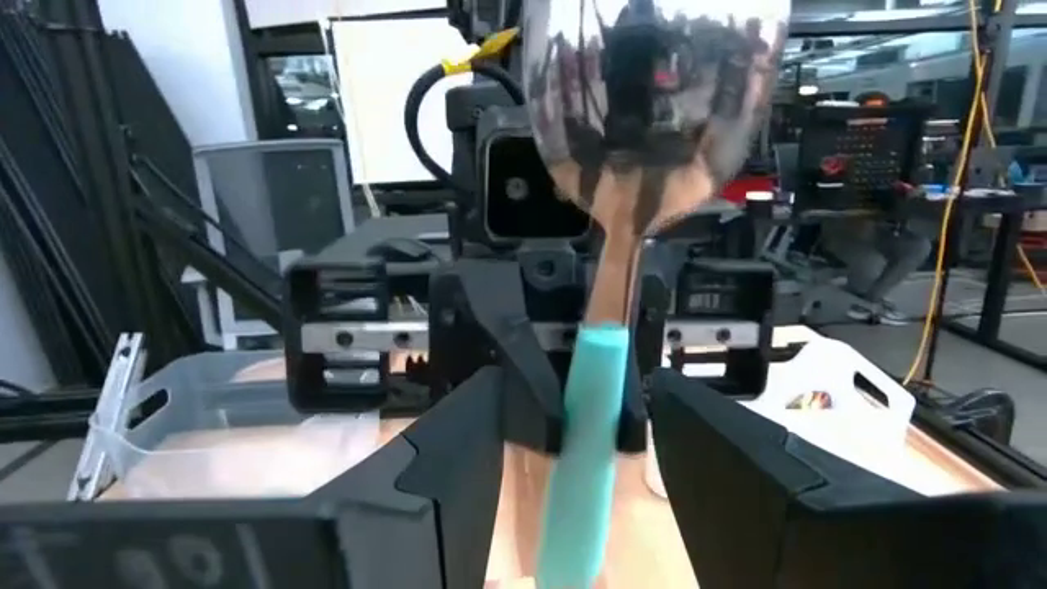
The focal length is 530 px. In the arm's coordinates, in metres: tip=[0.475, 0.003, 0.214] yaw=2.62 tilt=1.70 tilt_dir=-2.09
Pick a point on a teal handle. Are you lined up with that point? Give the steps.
Teal handle: at (579, 493)
Spot straight below the gripper: (585, 383)
Gap right in the image ≈ 0.000 m
Gap up in the image ≈ 0.010 m (measured parallel to the ground, though from here the point appears below the landing spot)
Image right, in the arm's axes = (cos(yaw), sin(yaw)) = (cos(2.62), sin(2.62)) = (-0.867, 0.498)
Image up, in the arm's axes = (-sin(yaw), cos(yaw)) = (-0.498, -0.867)
Move = gap right * image right + gap up * image up = 0.000 * (-0.867, 0.498) + 0.010 * (-0.498, -0.867) = (-0.005, -0.009) m
Goal = tip + move = (0.475, 0.003) + (-0.005, -0.009) = (0.470, -0.006) m
Distance to move = sqrt((-0.005)^2 + (-0.009)^2) = 0.010 m
Lined up (within 0.02 m)? 0.010 < 0.02, so yes
